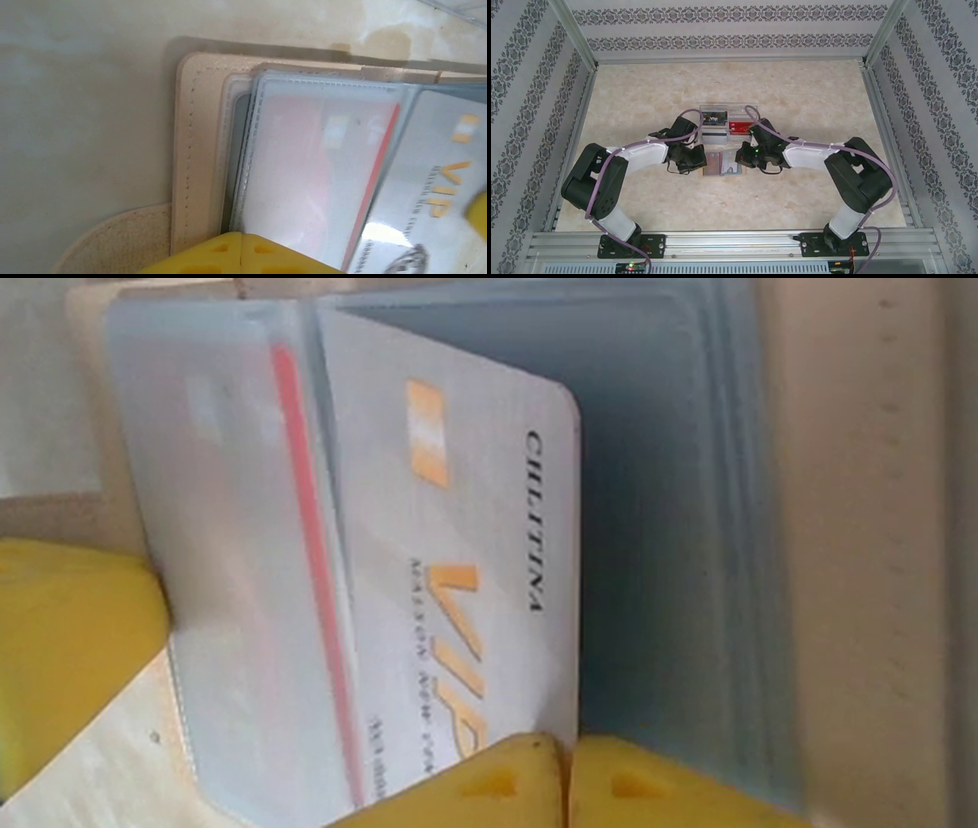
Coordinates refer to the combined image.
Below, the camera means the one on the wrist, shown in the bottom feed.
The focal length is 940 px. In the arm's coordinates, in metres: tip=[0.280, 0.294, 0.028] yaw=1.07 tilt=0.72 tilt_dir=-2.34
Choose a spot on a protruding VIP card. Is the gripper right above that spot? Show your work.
Protruding VIP card: pixel (458, 566)
Going straight down, the gripper lands at: (650, 727)
Offset right in the image ~ -0.024 m
Offset up in the image ~ 0.014 m
Image right, in the arm's axes = (cos(yaw), sin(yaw)) = (cos(1.07), sin(1.07)) = (0.480, 0.877)
Image up, in the arm's axes = (-sin(yaw), cos(yaw)) = (-0.877, 0.480)
Move = offset right * image right + offset up * image up = -0.024 * (0.480, 0.877) + 0.014 * (-0.877, 0.480) = (-0.024, -0.014) m
Target = tip + move = (0.280, 0.294) + (-0.024, -0.014) = (0.256, 0.280) m
Length of the move = sqrt((-0.024)**2 + (-0.014)**2) = 0.028 m
Lined up (within 0.02 m)? 0.028 >= 0.02, so no
